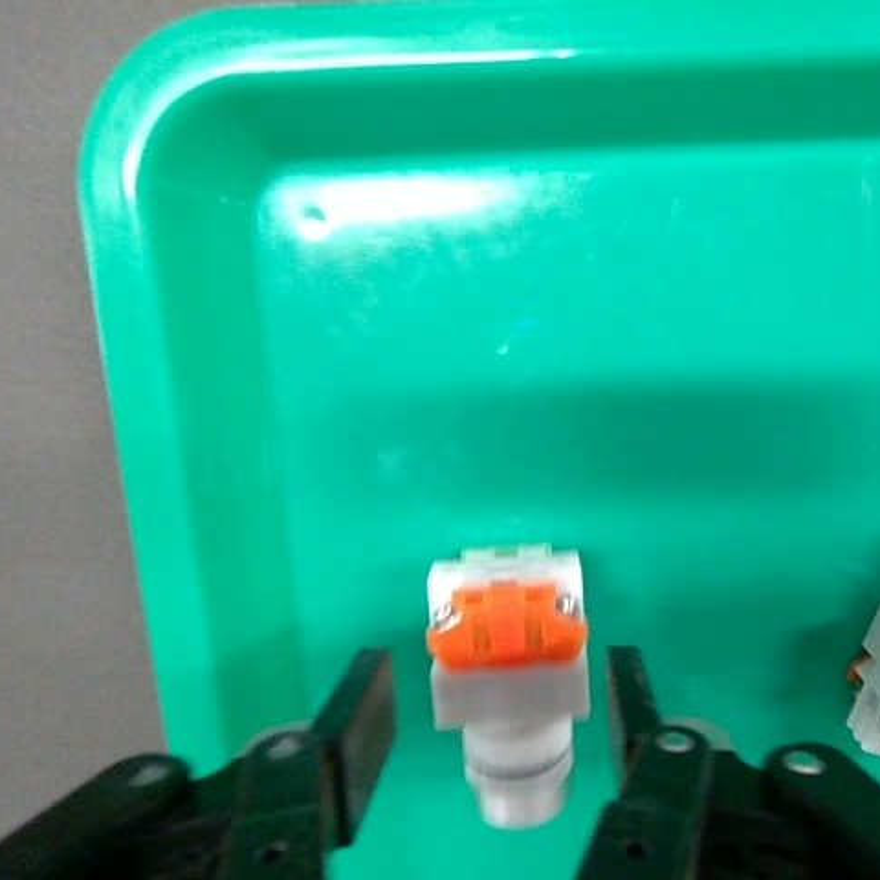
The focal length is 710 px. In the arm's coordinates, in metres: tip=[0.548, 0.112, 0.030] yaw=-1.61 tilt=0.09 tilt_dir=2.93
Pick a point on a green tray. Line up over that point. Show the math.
Green tray: at (728, 301)
Spot straight below the gripper: (499, 716)
Error right in the image ~ 0.056 m
Error up in the image ~ 0.093 m
Image right, in the arm's axes = (cos(yaw), sin(yaw)) = (cos(-1.61), sin(-1.61)) = (-0.039, -0.999)
Image up, in the arm's axes = (-sin(yaw), cos(yaw)) = (0.999, -0.039)
Move = error right * image right + error up * image up = 0.056 * (-0.039, -0.999) + 0.093 * (0.999, -0.039) = (0.091, -0.060) m
Target = tip + move = (0.548, 0.112) + (0.091, -0.060) = (0.639, 0.052) m
Distance to move = sqrt(0.091**2 + (-0.060)**2) = 0.109 m
Lined up before moving (within 0.02 m)? 0.109 >= 0.02, so no
